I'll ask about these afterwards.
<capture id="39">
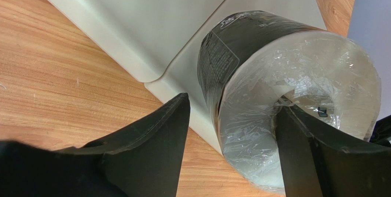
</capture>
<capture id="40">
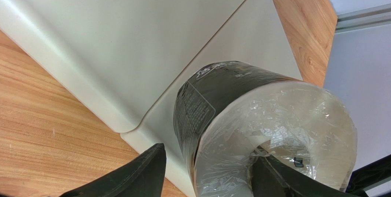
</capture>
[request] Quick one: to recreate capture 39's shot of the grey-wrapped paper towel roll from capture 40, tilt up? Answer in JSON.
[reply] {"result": "no"}
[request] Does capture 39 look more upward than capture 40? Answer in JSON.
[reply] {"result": "no"}
